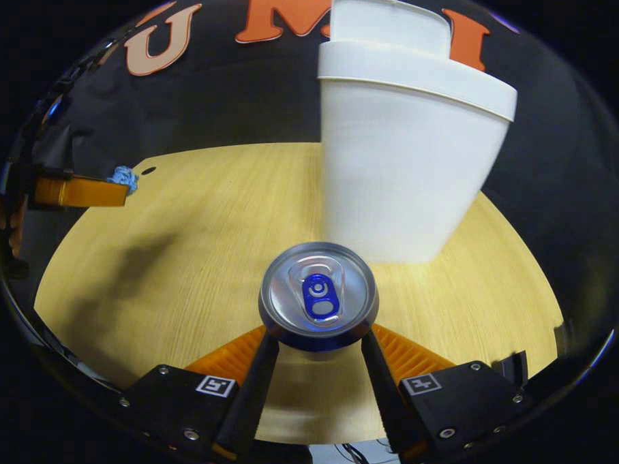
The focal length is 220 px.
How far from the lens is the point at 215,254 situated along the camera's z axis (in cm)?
24.3

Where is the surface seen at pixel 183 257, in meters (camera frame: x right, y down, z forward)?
(-0.157, 0.035, 0.239)

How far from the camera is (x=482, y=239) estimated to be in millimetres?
271

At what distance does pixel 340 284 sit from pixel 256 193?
28.2 cm

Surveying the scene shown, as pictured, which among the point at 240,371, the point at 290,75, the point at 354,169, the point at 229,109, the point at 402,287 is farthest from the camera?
the point at 229,109

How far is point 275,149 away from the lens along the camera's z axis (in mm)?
492

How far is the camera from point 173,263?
0.232 m

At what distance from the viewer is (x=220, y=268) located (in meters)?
0.226

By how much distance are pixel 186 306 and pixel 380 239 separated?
21.8cm

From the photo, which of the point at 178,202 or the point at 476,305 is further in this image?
the point at 178,202

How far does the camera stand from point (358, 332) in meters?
0.091

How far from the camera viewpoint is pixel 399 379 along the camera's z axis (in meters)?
0.069

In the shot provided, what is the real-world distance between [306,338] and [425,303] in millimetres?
167

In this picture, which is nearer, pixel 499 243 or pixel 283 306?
pixel 283 306

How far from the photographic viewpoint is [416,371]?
0.073 m

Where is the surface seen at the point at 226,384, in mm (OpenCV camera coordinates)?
(-34, 69, 62)

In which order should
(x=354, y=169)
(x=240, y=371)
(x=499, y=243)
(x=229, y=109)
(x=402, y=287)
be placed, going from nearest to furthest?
(x=240, y=371) → (x=354, y=169) → (x=402, y=287) → (x=499, y=243) → (x=229, y=109)

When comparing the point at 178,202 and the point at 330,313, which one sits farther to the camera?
the point at 178,202

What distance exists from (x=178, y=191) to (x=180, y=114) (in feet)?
1.049

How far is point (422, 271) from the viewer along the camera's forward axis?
23.0 cm

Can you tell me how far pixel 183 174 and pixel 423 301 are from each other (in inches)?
20.39

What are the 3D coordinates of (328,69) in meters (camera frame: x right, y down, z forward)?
(0.012, -0.129, 0.112)

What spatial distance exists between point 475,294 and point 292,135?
53.6 cm
